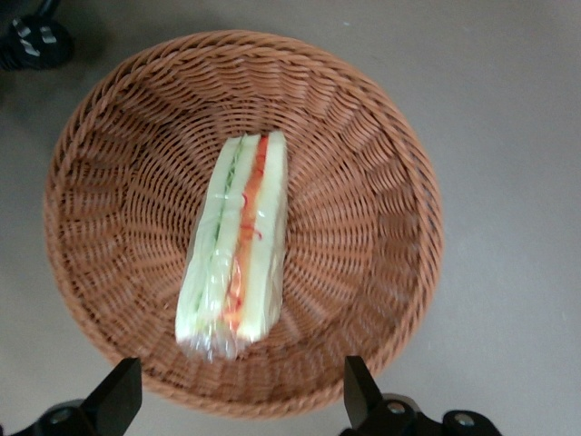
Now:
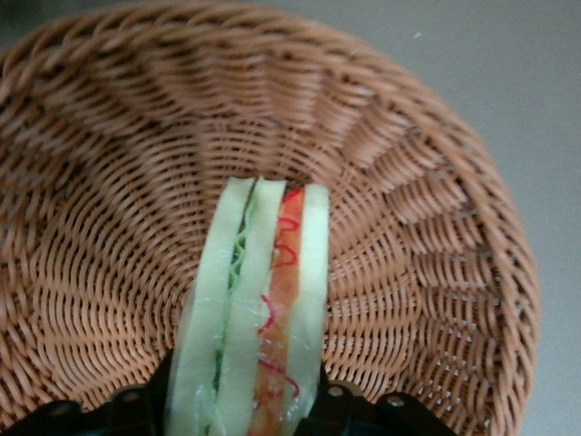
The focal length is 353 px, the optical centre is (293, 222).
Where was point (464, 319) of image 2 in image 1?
[400, 214]
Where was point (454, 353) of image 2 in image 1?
[398, 238]
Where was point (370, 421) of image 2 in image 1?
on the gripper
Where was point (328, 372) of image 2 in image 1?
on the gripper
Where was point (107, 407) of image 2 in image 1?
on the gripper
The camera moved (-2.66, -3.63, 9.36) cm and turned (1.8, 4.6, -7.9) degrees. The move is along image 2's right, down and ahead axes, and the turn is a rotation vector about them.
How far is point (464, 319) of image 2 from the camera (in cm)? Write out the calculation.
Same point in image 1: (400, 214)
Lens distortion: small
Without the rotation = (400, 214) rotated by (-1.8, -4.6, 7.9) degrees = (369, 238)
Disparity in x = 369 − 464 = -95 px
Pixels from centre = 369 − 293 = 76 px
Depth = (focal length × move right − pixels from centre × move ahead) / disparity = (353 × (-2.66) − 76 × 9.36) / (-95) = (-938.98 − 711.36) / (-95) = -1650.34 / (-95) = 17.4 cm
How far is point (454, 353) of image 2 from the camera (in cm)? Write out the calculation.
Same point in image 1: (398, 238)
Lens distortion: small
Without the rotation = (398, 238) rotated by (-1.8, -4.6, 7.9) degrees = (364, 261)
Disparity in y = 261 − 353 = -92 px
Pixels from centre = 261 − 222 = 39 px
Depth = (focal length × move down − pixels from centre × move ahead) / disparity = (353 × (-3.63) − 39 × 9.36) / (-92) = (-1281.39 − 365.04) / (-92) = -1646.43 / (-92) = 17.9 cm
